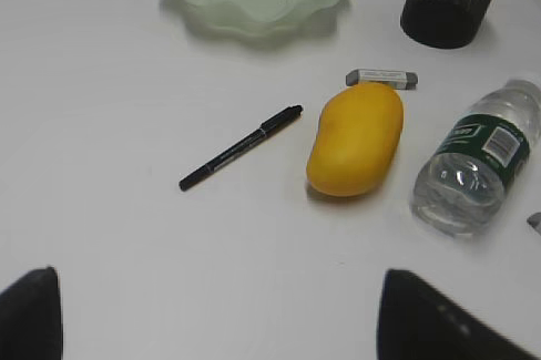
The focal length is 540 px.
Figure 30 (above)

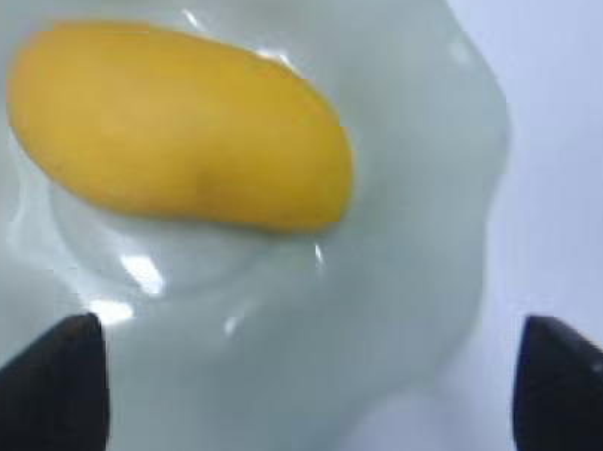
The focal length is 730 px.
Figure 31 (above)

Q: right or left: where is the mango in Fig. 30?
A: right
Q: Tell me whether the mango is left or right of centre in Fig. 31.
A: left
